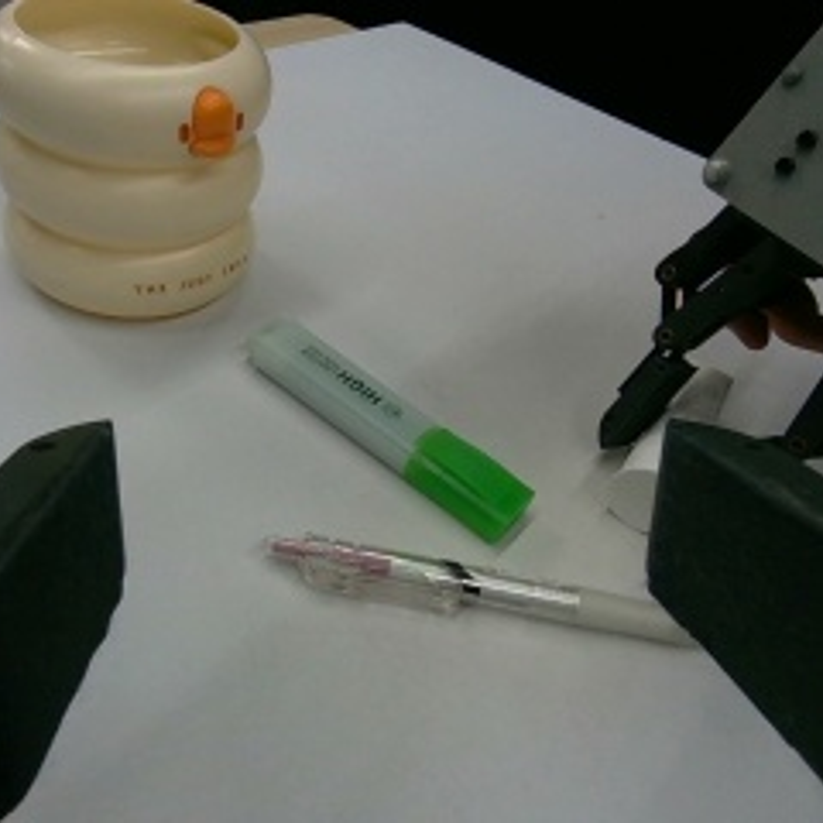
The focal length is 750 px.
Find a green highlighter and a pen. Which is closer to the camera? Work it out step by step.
Green highlighter: at (457, 474), depth ~ 25.1 cm
Pen: at (358, 570), depth ~ 22.6 cm
Depths: 22.6 < 25.1
Answer: pen
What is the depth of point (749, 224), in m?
0.245
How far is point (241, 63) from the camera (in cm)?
25.8
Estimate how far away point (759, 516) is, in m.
0.076
